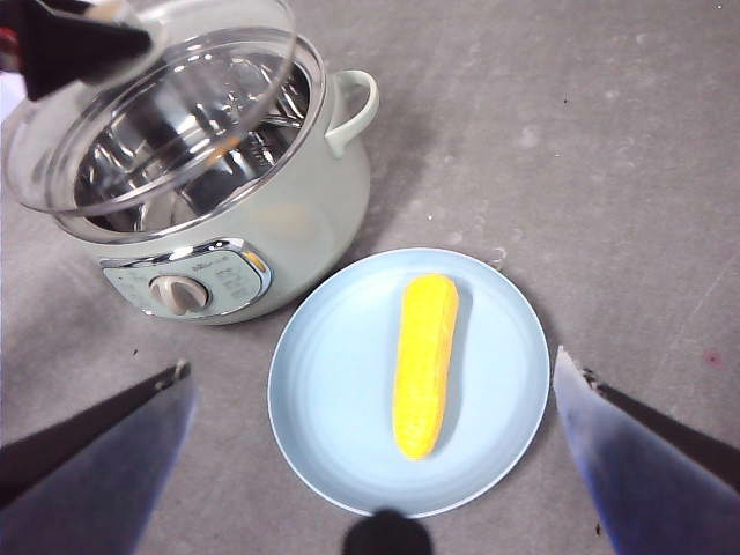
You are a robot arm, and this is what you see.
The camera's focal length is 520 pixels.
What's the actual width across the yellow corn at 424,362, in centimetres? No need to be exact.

3 centimetres

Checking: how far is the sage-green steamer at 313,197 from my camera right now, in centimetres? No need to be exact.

38 centimetres

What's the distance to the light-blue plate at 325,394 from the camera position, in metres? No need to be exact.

0.39 metres

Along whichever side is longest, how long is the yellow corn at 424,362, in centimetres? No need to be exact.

13 centimetres

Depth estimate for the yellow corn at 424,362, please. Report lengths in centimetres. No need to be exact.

35 centimetres

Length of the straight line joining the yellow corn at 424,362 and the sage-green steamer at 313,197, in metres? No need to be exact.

0.14 metres

